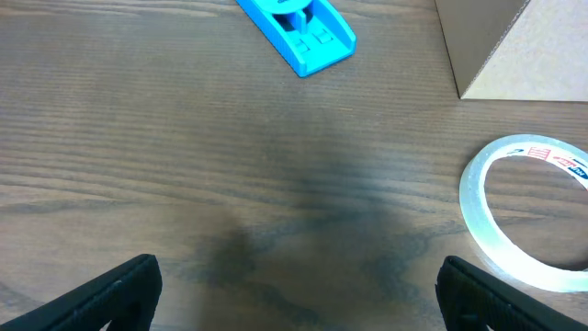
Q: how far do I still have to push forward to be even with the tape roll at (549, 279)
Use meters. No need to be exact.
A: 0.04 meters
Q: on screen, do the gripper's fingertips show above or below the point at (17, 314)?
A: above
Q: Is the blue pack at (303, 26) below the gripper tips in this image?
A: no
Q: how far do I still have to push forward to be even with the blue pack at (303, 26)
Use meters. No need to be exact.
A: 0.19 meters
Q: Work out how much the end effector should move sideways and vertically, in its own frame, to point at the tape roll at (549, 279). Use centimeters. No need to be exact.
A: 13 centimeters right, then 5 centimeters down
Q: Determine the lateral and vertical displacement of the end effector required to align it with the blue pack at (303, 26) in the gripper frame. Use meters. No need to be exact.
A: 0.01 meters right, then 0.07 meters up
